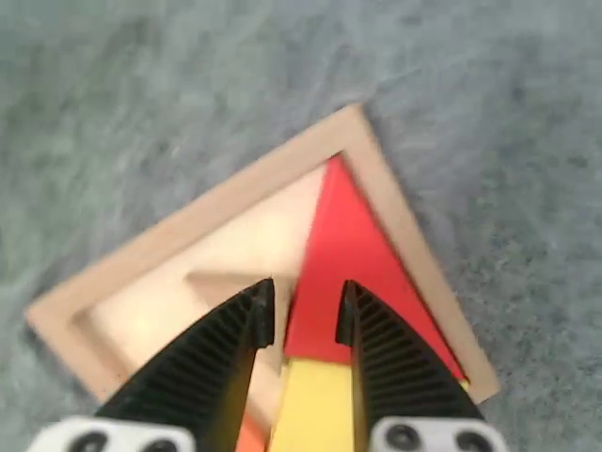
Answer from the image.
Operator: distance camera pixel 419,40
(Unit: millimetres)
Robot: 139 millimetres
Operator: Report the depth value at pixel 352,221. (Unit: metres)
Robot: 0.141 metres
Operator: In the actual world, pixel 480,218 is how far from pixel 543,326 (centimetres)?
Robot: 5.3 centimetres
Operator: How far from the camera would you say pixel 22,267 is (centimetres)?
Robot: 14.0 centimetres
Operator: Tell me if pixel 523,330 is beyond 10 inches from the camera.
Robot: No
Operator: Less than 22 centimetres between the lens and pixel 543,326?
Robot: Yes
